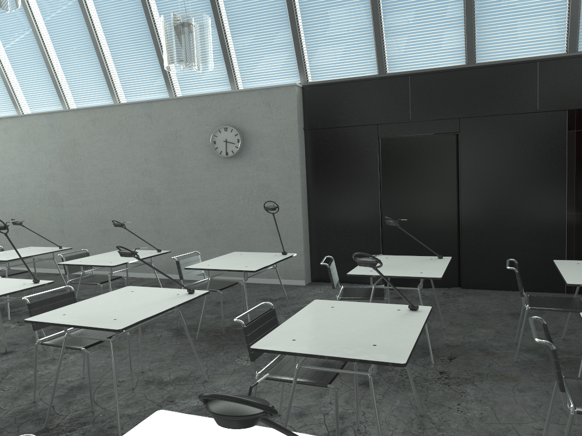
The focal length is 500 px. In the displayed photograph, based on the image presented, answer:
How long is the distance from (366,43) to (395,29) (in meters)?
0.36

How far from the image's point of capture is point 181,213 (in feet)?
23.0

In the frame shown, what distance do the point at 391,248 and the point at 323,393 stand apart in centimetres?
295

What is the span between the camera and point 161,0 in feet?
21.6

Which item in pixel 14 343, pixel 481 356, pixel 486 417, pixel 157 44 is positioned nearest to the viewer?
pixel 486 417

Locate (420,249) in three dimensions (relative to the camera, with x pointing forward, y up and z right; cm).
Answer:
(596, -37, 154)

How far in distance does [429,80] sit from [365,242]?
2061mm

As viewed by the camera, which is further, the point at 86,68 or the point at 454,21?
the point at 86,68

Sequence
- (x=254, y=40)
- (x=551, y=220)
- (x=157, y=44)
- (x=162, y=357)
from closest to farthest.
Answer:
(x=162, y=357) < (x=551, y=220) < (x=254, y=40) < (x=157, y=44)

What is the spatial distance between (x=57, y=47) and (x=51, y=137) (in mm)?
1346

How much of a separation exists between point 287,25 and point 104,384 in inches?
180

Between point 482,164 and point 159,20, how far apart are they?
14.8 ft

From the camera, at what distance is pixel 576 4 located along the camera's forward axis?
5064 mm

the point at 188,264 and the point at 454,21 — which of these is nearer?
the point at 188,264

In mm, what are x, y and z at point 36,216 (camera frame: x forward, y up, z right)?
(8059, 32, -4076)

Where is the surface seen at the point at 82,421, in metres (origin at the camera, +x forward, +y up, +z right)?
(3.05, -1.23, -1.26)

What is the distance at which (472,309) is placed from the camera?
16.6ft

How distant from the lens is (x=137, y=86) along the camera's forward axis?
7.28 m

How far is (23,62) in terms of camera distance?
7772 mm

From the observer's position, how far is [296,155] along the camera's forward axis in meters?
6.28

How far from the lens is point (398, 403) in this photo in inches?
122

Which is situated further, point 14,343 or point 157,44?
point 157,44

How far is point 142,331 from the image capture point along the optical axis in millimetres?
4785
